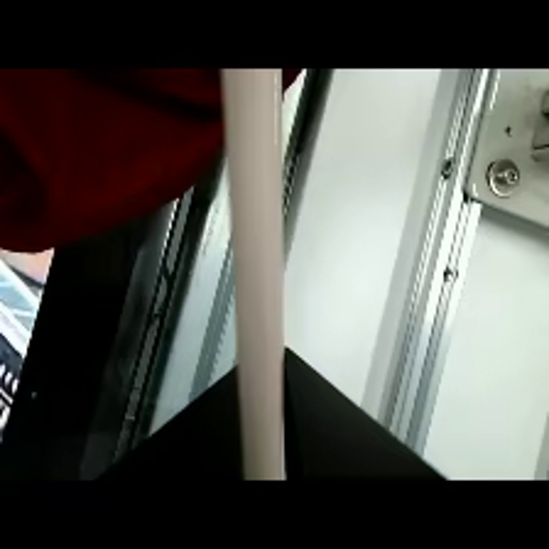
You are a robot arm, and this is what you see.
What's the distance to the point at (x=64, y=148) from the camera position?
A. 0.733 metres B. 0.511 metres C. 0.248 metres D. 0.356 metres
C.
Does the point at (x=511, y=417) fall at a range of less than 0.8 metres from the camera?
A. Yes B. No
A.
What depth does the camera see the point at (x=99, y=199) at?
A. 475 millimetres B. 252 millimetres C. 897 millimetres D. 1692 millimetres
B.
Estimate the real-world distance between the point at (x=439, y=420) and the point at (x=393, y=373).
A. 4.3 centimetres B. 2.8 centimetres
A.
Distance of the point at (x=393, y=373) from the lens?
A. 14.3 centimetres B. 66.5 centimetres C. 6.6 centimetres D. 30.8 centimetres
D.
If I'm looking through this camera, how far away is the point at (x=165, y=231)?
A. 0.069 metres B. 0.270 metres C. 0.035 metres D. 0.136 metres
B.
